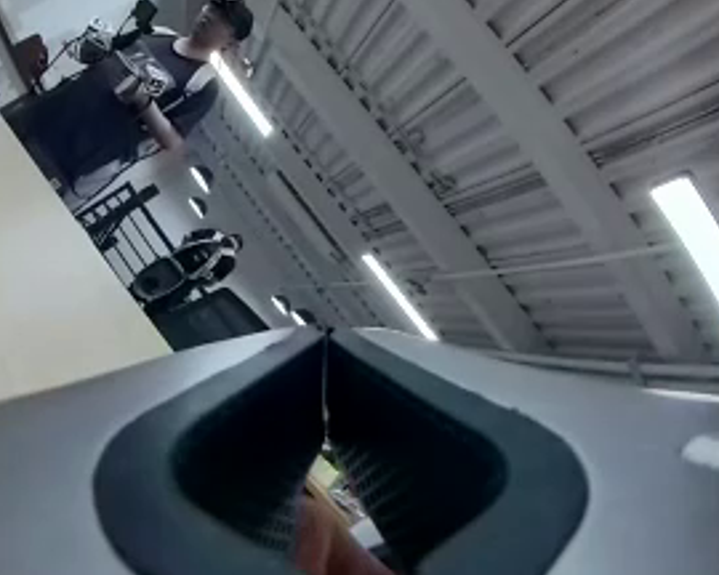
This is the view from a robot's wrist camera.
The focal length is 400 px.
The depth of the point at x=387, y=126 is 3.45 m.
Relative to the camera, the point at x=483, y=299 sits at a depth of 3.85 m.
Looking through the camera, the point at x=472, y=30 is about 2.02 m away.
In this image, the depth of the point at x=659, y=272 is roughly 2.50 m.
